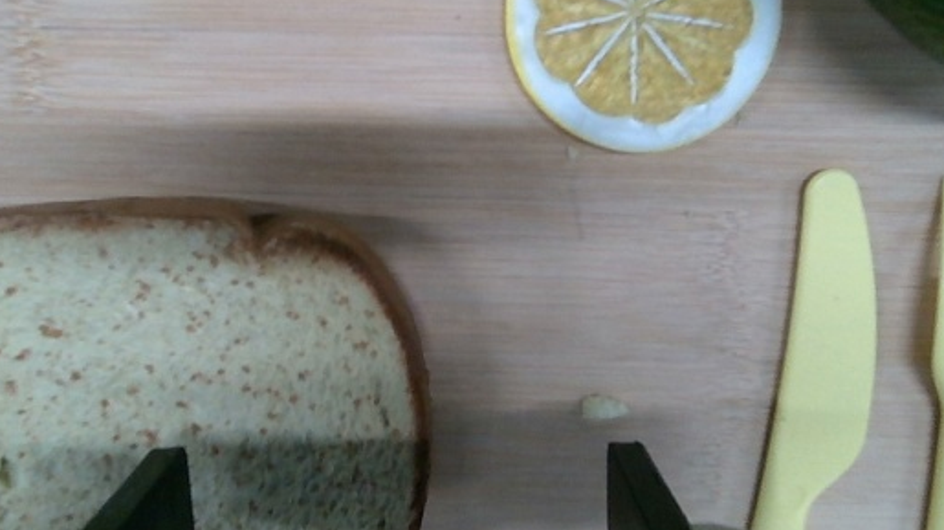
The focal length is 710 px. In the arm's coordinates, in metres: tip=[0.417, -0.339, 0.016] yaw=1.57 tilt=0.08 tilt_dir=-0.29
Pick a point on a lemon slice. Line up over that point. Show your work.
Lemon slice: pixel (647, 11)
Spot straight below the gripper: (400, 455)
Error right in the image ≈ 0.054 m
Error up in the image ≈ 0.100 m
Image right, in the arm's axes = (cos(yaw), sin(yaw)) = (cos(1.57), sin(1.57)) = (0.001, 1.000)
Image up, in the arm's axes = (-sin(yaw), cos(yaw)) = (-1.000, 0.001)
Move = error right · image right + error up · image up = 0.054 · (0.001, 1.000) + 0.100 · (-1.000, 0.001) = (-0.100, 0.054) m
Target = tip + move = (0.417, -0.339) + (-0.100, 0.054) = (0.317, -0.285) m
Length of the move = √((-0.100)² + 0.054²) = 0.114 m
Lined up to begin with (within 0.02 m)? 0.114 ≥ 0.02, so no
